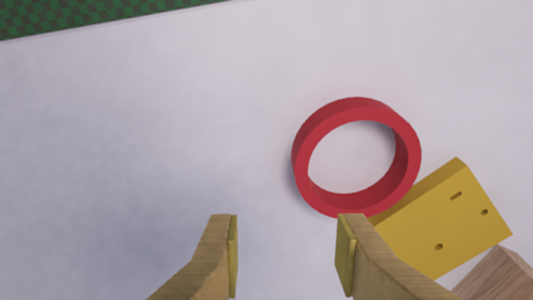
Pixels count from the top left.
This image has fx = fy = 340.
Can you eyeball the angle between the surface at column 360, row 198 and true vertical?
About 0 degrees
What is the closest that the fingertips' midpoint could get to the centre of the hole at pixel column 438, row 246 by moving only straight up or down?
About 20.2 cm
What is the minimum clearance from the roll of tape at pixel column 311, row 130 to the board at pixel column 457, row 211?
About 1.4 cm
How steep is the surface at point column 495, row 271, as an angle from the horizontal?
About 90 degrees
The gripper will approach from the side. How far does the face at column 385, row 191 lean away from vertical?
About 0 degrees
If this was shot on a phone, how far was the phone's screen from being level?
About 26 degrees
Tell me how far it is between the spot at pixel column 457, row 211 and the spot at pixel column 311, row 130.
About 15.2 cm
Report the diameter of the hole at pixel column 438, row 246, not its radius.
About 0.8 cm
